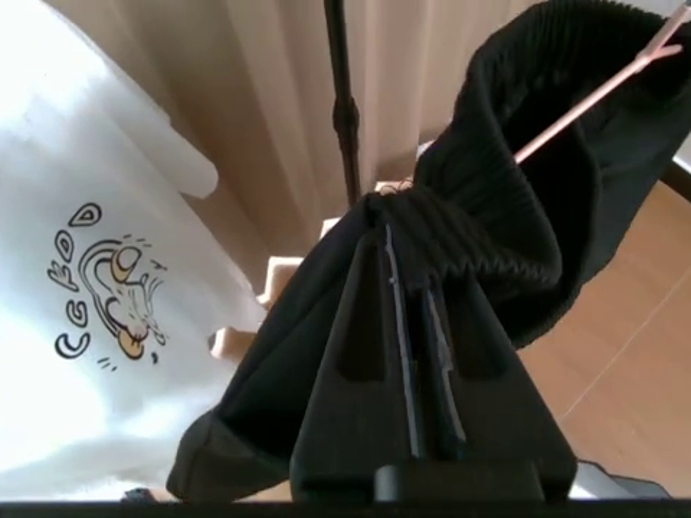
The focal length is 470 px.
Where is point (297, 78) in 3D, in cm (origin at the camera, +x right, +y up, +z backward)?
(-8.7, 32.5, -83.6)

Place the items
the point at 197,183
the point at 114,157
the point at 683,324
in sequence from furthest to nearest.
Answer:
the point at 683,324, the point at 197,183, the point at 114,157

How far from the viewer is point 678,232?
4.673 feet

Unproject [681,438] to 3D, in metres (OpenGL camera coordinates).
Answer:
(0.890, -0.476, -1.173)

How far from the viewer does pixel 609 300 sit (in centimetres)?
136.6

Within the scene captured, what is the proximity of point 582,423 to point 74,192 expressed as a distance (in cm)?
129.7

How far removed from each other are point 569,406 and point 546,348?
16.9 centimetres

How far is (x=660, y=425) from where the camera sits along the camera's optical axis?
119.5 cm

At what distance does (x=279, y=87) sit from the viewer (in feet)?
2.754

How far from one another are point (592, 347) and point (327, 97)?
103.5cm

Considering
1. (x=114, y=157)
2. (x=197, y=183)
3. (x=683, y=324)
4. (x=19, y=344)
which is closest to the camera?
(x=19, y=344)

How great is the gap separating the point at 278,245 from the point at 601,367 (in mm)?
977

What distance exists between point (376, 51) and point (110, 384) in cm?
70.8

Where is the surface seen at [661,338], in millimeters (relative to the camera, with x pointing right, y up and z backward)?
(917, -232, -1293)

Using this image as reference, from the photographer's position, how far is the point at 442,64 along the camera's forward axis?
983mm

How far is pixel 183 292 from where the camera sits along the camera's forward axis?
2.423 feet

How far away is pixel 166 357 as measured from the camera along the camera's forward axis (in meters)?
0.640

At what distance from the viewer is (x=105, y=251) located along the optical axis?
22.13 inches

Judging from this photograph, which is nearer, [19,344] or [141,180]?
[19,344]

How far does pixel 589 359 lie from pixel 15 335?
53.19 inches

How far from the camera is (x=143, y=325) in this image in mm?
607

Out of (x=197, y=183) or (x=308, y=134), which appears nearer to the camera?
(x=197, y=183)

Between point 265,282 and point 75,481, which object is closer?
point 75,481
